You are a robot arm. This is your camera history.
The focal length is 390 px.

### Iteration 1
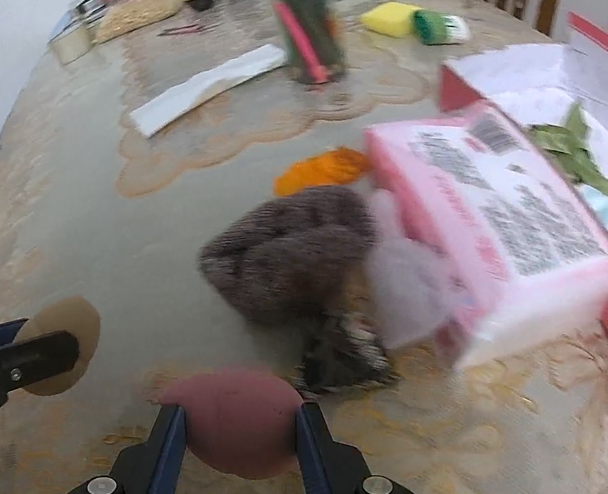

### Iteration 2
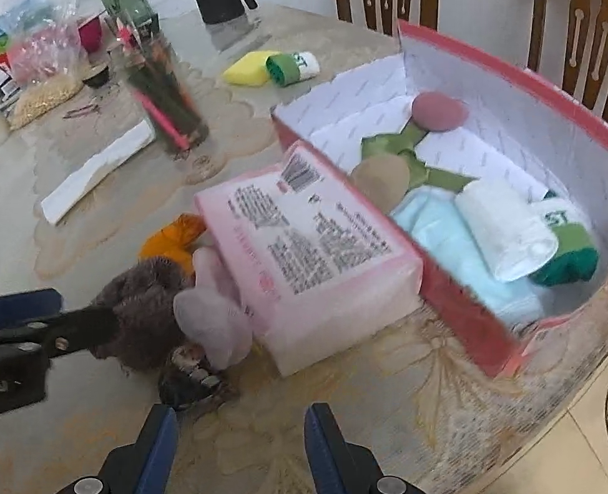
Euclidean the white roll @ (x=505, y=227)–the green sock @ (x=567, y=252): 5 centimeters.
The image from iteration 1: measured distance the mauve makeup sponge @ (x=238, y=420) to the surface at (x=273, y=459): 2 centimeters.
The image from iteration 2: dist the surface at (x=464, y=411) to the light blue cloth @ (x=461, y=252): 10 centimeters.
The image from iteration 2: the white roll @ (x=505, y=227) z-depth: 21 centimeters.
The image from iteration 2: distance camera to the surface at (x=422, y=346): 23 centimeters.
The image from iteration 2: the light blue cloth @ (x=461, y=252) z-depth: 23 centimeters.
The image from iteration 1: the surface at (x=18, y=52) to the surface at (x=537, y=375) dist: 143 centimeters.
